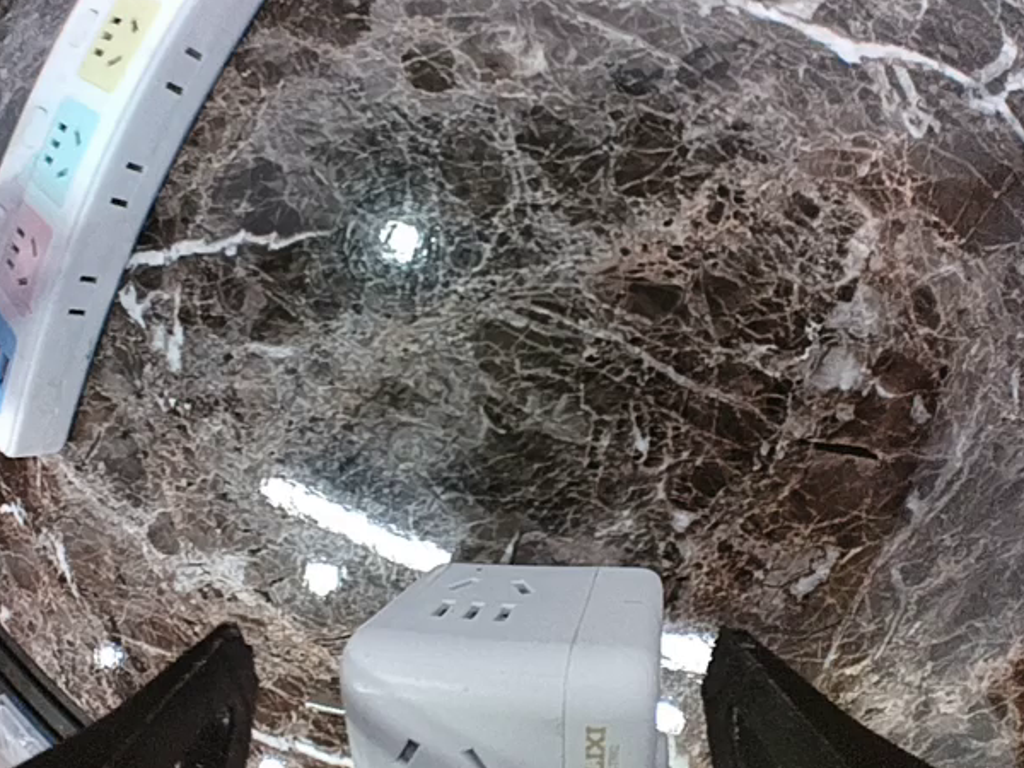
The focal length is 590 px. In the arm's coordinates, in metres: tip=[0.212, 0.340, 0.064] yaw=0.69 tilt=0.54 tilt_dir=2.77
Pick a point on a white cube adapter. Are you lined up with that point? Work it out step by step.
White cube adapter: pixel (506, 671)
Going straight down, the gripper lands at: (482, 667)
Offset right in the picture ~ 0.006 m
Offset up in the picture ~ 0.003 m
Picture right, in the arm's axes = (cos(yaw), sin(yaw)) = (cos(0.69), sin(0.69)) = (0.771, 0.637)
Picture up, in the arm's axes = (-sin(yaw), cos(yaw)) = (-0.637, 0.771)
Move = offset right * picture right + offset up * picture up = 0.006 * (0.771, 0.637) + 0.003 * (-0.637, 0.771) = (0.003, 0.006) m
New position = tip + move = (0.212, 0.340) + (0.003, 0.006) = (0.215, 0.346) m
Length of the move = sqrt(0.003**2 + 0.006**2) = 0.007 m
Lined up (within 0.02 m)? 0.007 < 0.02, so yes
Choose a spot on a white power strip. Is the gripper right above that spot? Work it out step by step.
White power strip: pixel (152, 28)
Going straight down, the gripper lands at: (482, 667)
Offset right in the picture ~ -0.112 m
Offset up in the picture ~ 0.163 m
Picture right, in the arm's axes = (cos(yaw), sin(yaw)) = (cos(0.69), sin(0.69)) = (0.771, 0.637)
Picture up, in the arm's axes = (-sin(yaw), cos(yaw)) = (-0.637, 0.771)
Move = offset right * picture right + offset up * picture up = -0.112 * (0.771, 0.637) + 0.163 * (-0.637, 0.771) = (-0.190, 0.054) m
New position = tip + move = (0.212, 0.340) + (-0.190, 0.054) = (0.022, 0.394) m
Length of the move = sqrt((-0.190)**2 + 0.054**2) = 0.198 m
Lined up (within 0.02 m)? 0.198 >= 0.02, so no
